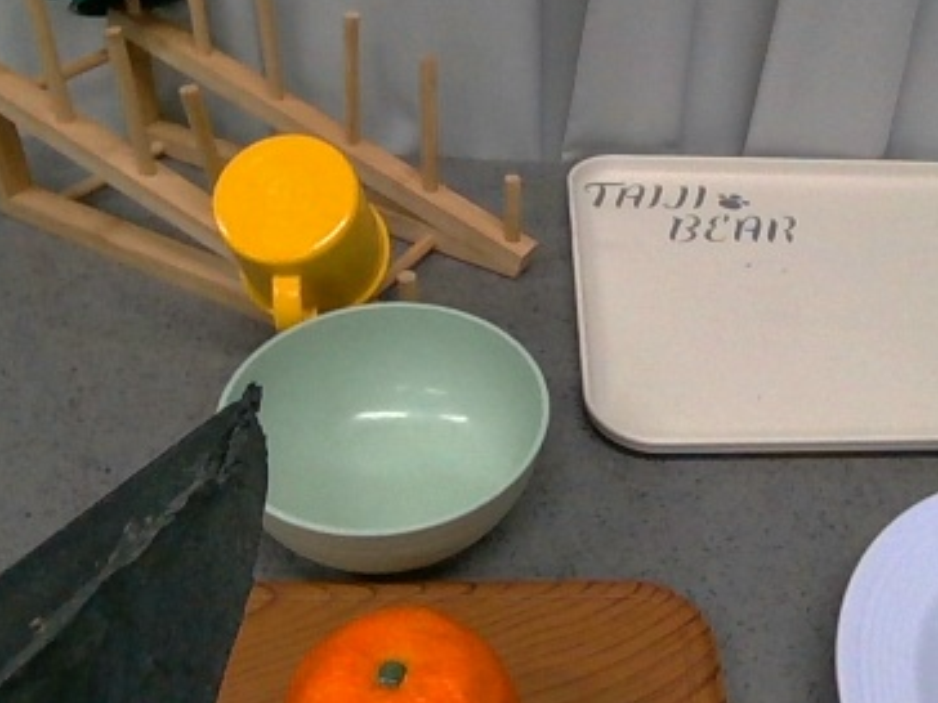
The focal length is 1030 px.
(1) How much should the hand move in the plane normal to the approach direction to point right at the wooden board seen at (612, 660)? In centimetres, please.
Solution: The gripper should go 0.2 centimetres left and 26.1 centimetres down.
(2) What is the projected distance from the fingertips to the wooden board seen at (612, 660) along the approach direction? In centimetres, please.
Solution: Around 18.0 centimetres forward.
